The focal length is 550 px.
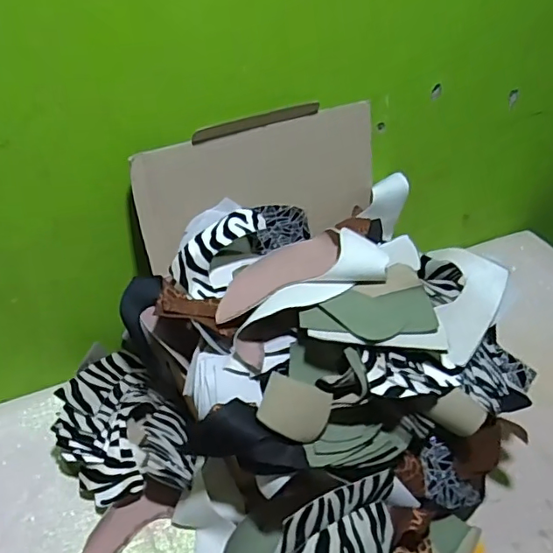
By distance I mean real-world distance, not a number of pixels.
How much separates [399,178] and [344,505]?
1.393 feet

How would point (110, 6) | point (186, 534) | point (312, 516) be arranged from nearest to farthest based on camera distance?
1. point (312, 516)
2. point (110, 6)
3. point (186, 534)

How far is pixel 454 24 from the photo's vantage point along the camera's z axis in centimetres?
67.3

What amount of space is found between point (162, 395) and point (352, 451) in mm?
278

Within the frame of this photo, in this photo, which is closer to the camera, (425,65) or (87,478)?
(87,478)

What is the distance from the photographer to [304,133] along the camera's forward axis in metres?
0.659

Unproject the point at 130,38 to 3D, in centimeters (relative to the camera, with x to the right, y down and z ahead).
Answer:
(-14.5, -23.7, 54.4)

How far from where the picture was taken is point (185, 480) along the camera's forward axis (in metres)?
0.574

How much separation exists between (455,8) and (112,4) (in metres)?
0.401

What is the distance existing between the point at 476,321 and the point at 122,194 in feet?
1.303

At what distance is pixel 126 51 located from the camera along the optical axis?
1.793 feet

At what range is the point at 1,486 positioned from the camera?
0.600 m

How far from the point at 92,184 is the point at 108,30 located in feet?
0.498

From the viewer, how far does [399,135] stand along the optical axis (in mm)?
753

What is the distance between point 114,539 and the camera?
567mm

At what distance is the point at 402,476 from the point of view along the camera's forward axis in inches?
20.21

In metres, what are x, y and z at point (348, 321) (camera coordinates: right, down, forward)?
(0.066, 0.041, 0.504)

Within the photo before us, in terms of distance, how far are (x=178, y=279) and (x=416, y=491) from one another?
32.0 centimetres

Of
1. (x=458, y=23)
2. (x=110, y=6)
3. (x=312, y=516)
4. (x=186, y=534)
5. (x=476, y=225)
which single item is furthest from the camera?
(x=476, y=225)

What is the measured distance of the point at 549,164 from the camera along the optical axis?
2.974 feet

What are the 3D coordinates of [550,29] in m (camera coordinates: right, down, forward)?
(0.369, -0.332, 0.737)

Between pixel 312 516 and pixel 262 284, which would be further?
pixel 262 284

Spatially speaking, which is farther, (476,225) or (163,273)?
(476,225)
